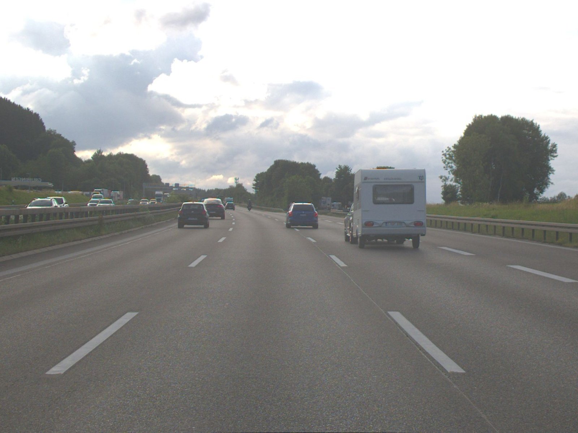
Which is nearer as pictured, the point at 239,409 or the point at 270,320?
the point at 239,409

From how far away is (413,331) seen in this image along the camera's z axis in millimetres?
14149

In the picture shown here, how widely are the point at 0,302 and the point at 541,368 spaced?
31.7 ft

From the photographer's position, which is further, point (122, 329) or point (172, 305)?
point (172, 305)

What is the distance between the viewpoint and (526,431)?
811 cm

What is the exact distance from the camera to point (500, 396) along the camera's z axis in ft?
31.7

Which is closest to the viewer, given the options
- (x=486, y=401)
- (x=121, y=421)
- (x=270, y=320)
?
(x=121, y=421)

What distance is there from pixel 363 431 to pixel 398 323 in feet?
23.4

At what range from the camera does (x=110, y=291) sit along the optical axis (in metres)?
19.8

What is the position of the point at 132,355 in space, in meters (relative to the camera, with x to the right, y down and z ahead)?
(-1.52, 1.34, 12.01)

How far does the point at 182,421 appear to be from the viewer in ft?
27.9

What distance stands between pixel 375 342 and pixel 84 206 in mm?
34027

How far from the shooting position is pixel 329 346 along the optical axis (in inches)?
499

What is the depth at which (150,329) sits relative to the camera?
1452 centimetres

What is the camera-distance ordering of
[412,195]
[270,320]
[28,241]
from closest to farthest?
[270,320], [28,241], [412,195]

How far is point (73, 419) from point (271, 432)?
4.78 feet

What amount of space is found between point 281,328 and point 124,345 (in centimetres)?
238

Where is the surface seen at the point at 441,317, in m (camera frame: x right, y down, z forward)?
(1.97, 1.30, 15.98)

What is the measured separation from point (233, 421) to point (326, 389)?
153 centimetres

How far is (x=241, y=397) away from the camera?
944 centimetres

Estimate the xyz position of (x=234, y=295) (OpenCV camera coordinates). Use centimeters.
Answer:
(-85, 122, 1931)

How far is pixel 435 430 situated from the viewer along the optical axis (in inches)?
320

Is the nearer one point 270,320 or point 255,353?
point 255,353
